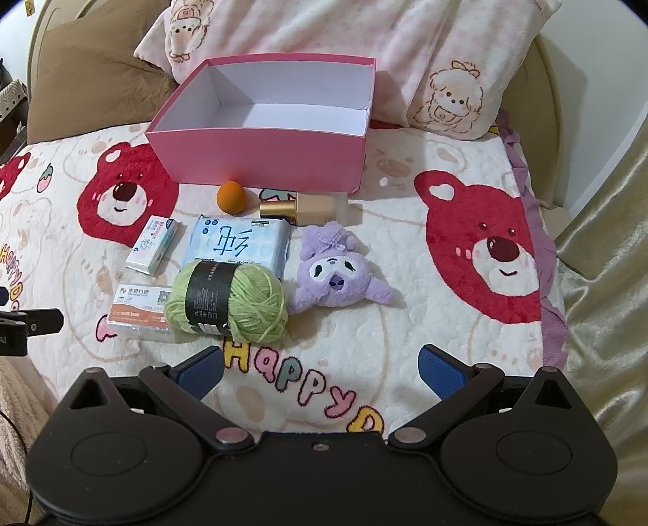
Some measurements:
### distance from camera to the surface at (98, 373)?
[A] 330 mm
[B] 705 mm
[C] 72 mm
[D] 155 mm
[C] 72 mm

### How long would a straight line from the surface at (400, 71) to the surface at (129, 336) be?
[A] 1127 mm
[B] 535 mm
[B] 535 mm

### What's the camera's distance to the surface at (400, 71)?
[A] 87 mm
[B] 382 mm
[C] 182 mm
[D] 42 mm
[B] 382 mm

### What distance separates the surface at (315, 399) from the camera?
[A] 145 mm
[B] 285 mm
[C] 38 mm
[D] 74 mm
[B] 285 mm

### please estimate depth for the surface at (514, 319)
[A] 313 mm
[B] 205 mm
[A] 313 mm

### depth check: the surface at (129, 336) vs the surface at (391, 107), which is farther
[A] the surface at (391, 107)
[B] the surface at (129, 336)
[A] the surface at (391, 107)

### Based on this photo, what's the distance between the surface at (315, 399) and the surface at (391, 107)?
[A] 446 mm
[B] 205 mm
[A] 446 mm

